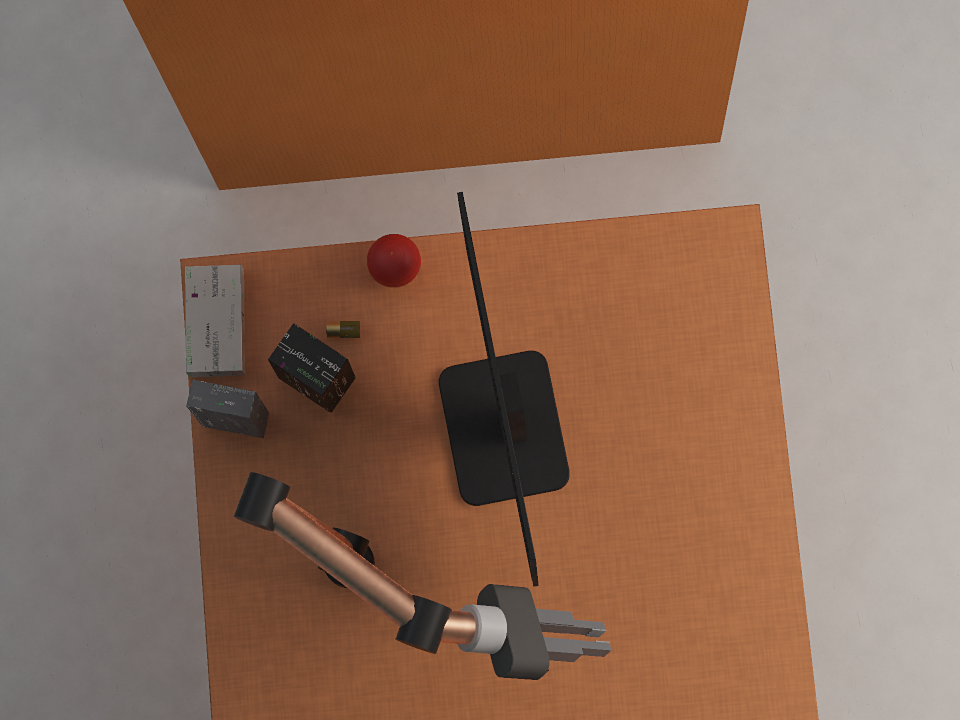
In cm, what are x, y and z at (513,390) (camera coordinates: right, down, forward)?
(4.8, 4.3, 368.0)

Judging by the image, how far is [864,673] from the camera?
454.6 cm

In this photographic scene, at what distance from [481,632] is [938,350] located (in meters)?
1.47

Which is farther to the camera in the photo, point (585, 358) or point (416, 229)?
point (416, 229)

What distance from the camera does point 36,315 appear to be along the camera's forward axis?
4726 mm

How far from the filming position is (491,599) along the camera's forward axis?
3.57 metres

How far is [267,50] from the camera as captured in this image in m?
4.01

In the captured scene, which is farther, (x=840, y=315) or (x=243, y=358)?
(x=840, y=315)

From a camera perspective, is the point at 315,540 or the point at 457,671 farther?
the point at 457,671

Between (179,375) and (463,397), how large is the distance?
0.90 meters

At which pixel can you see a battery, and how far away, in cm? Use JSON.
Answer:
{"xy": [343, 329], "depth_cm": 396.6}

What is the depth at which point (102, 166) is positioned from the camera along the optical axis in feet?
15.67

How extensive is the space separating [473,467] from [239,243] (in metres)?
0.99

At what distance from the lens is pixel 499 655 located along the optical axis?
3537 mm

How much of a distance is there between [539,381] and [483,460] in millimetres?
149

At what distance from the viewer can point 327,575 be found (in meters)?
3.89

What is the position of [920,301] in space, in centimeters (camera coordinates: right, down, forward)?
(79.5, -10.6, 467.5)

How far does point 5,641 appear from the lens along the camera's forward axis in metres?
4.61
